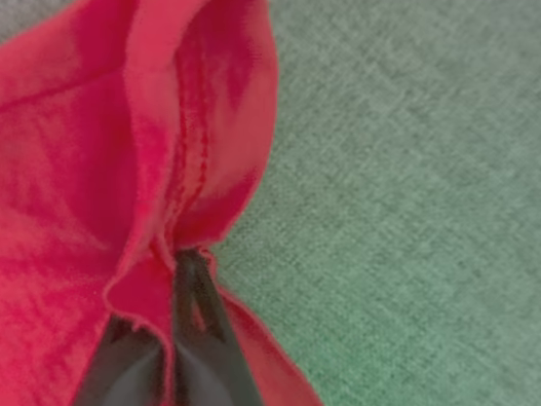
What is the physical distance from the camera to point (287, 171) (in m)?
0.12

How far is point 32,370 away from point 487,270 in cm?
10.7

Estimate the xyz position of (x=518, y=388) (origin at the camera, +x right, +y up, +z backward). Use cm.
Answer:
(6.0, -4.5, -14.1)

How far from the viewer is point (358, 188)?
12.2 centimetres

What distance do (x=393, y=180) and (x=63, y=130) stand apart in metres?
0.07

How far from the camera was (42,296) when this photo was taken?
105mm

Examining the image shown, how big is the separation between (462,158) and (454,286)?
0.100ft

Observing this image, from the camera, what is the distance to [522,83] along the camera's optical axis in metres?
0.12

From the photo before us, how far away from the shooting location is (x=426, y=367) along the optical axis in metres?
0.14

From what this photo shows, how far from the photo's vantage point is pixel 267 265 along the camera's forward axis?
4.86 inches

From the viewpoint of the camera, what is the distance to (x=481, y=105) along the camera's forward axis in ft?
0.40

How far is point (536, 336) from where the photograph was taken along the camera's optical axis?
13.8cm

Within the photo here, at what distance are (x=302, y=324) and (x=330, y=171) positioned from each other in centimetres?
3.8

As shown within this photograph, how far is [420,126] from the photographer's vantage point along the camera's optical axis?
12.0cm

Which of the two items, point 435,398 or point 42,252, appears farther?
point 435,398

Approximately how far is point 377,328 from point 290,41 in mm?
71

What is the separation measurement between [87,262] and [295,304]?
0.05m

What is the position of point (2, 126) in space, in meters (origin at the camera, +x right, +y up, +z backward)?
(-0.053, 0.015, -0.092)

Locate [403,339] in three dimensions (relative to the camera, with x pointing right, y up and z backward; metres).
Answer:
(0.031, -0.033, -0.133)
